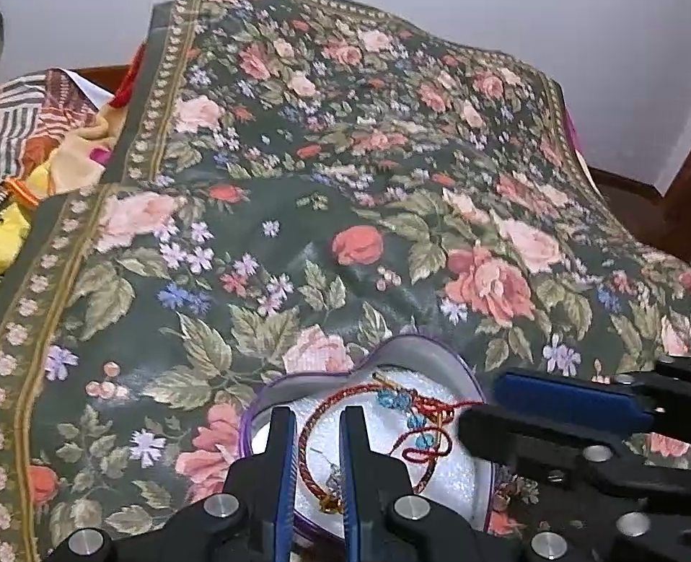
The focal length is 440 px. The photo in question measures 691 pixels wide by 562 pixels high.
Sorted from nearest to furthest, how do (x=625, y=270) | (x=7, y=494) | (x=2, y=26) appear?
(x=7, y=494), (x=625, y=270), (x=2, y=26)

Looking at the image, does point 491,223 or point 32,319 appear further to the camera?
point 491,223

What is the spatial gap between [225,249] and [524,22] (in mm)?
1574

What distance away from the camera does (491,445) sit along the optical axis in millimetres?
121

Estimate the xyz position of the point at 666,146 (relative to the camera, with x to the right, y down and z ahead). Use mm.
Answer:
(1648, -716, 1759)

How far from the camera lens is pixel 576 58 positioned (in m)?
1.42

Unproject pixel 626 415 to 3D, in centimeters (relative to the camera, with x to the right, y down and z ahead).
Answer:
(8.8, 4.0, 11.3)

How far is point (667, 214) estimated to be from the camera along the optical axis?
183.7cm

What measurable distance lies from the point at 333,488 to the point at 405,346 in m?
0.07

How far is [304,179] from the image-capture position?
282 millimetres

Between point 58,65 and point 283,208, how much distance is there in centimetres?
145.6

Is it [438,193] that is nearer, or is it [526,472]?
[526,472]

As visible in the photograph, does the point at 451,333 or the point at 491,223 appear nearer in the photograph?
the point at 451,333

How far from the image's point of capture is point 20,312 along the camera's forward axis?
18.4cm

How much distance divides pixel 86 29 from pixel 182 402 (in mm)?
1473

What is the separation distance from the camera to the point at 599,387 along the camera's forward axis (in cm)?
12.3

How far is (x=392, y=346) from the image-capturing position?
0.18 meters

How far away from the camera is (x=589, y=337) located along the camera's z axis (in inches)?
9.25

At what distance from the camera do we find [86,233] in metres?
0.23

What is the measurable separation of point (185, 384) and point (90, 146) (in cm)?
39.7

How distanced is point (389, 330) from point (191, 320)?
9.7cm

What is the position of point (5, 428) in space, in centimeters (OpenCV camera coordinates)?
(-14.8, 6.2, 14.3)

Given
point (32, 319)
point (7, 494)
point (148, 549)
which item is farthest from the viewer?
point (32, 319)
